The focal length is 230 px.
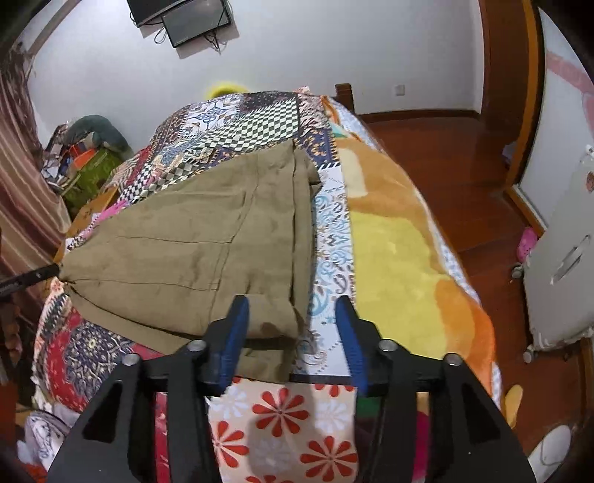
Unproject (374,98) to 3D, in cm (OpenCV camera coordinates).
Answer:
(62.0, -110.1, 136.5)

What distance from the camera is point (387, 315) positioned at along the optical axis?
0.176 metres

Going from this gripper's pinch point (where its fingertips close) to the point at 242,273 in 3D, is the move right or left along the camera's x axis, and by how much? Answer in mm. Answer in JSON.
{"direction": "left", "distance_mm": 43}

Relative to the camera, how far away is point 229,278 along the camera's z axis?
195mm

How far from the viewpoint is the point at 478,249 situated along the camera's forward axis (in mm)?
791

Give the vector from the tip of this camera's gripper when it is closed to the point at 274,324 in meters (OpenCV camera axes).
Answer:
(-0.012, 0.014, 0.014)

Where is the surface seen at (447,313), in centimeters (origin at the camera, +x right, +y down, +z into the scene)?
(14.4, 6.1, 16.8)

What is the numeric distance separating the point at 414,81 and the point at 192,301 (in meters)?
1.972

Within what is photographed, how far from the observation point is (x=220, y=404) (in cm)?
13.2

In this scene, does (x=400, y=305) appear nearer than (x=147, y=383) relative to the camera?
No

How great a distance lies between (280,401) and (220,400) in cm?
4.4

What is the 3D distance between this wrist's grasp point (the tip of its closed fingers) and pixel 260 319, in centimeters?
2.8

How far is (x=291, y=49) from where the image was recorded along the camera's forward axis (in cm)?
105.8

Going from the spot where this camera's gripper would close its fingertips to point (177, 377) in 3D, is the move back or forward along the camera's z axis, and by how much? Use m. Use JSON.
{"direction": "back", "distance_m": 0.071}

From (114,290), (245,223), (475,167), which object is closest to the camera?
(114,290)

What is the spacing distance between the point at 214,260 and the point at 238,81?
1506mm

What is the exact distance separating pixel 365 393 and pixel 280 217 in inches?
8.39

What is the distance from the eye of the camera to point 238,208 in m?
0.285

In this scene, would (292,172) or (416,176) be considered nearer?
(292,172)

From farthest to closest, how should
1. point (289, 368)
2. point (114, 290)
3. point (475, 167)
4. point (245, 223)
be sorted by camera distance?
point (475, 167)
point (245, 223)
point (114, 290)
point (289, 368)

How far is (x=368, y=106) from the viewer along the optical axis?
1.422 meters

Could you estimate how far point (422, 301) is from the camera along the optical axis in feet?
0.588

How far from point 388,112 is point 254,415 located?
6.331 feet

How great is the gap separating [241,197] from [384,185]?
7.72 inches

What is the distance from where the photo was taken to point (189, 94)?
120.5 cm

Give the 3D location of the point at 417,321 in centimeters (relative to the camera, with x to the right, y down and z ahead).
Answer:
(10.9, 6.4, 16.9)

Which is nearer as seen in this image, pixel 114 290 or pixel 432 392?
pixel 432 392
